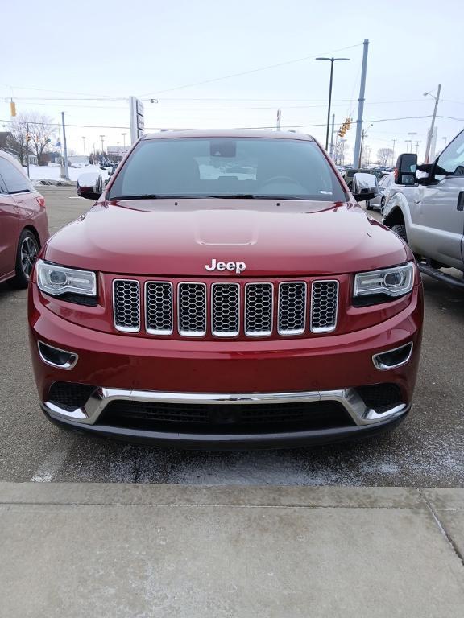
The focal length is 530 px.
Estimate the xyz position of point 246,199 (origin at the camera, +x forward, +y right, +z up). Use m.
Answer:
(3.30, 0.09, 0.69)

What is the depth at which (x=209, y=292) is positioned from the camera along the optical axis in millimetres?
2268

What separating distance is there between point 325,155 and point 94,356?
8.40ft

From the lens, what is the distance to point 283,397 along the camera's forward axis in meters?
2.27

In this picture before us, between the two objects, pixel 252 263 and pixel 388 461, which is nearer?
pixel 252 263

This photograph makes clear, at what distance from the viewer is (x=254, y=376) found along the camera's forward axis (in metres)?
2.24

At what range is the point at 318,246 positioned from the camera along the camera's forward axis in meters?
2.42

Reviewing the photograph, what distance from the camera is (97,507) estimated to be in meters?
2.39

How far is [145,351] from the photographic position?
2246mm

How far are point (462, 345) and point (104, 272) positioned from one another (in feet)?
11.8

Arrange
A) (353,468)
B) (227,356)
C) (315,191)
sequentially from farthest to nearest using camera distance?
(315,191)
(353,468)
(227,356)

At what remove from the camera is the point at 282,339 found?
2.30 m

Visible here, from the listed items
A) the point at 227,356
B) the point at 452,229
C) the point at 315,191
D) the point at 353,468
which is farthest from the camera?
the point at 452,229

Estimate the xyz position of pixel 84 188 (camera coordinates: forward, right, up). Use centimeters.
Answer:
(406, -114, 93)

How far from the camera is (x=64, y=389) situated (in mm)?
2451

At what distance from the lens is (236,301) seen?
2275 mm

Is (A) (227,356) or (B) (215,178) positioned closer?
(A) (227,356)

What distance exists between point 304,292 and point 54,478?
1.57 meters

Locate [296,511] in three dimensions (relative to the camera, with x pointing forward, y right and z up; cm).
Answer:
(239, 29, -92)

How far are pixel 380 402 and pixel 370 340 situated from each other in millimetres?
351

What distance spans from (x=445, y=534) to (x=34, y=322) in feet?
6.72

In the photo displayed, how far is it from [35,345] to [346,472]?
1691 mm

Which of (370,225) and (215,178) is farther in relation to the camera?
(215,178)
